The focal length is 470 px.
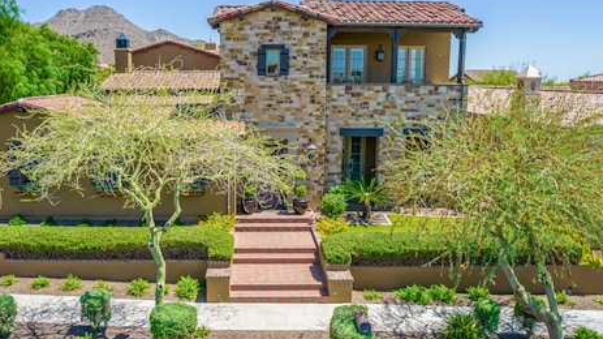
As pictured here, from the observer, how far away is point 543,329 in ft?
38.7

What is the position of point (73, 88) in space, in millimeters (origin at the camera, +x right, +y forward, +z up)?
(-6022, 11854, 2153)

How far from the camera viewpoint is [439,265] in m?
13.4

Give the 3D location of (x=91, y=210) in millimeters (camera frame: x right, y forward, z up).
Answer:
(-7597, 16361, -1485)

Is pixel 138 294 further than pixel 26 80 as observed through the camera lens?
No

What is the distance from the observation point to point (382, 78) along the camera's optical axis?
20.3 meters

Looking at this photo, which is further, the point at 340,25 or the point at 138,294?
the point at 340,25

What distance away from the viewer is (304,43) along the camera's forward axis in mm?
18069

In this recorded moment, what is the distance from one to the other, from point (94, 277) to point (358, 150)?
11824mm

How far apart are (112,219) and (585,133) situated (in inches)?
555

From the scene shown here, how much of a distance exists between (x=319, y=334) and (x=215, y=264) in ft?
11.2

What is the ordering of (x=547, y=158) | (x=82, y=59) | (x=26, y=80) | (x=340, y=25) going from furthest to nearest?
(x=82, y=59), (x=26, y=80), (x=340, y=25), (x=547, y=158)

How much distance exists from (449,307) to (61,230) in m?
11.0

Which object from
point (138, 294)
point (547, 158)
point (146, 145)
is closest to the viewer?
point (547, 158)

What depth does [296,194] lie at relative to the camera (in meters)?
16.7

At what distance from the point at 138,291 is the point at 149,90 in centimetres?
536

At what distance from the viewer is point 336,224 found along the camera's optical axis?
52.2 feet

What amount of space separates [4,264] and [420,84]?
16.1 m

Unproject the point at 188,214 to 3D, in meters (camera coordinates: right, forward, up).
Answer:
(-4.06, 16.45, -1.60)

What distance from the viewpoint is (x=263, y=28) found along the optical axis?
58.5 ft

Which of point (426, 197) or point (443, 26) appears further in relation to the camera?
point (443, 26)

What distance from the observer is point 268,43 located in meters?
17.9

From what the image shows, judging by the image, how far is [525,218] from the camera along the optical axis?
341 inches
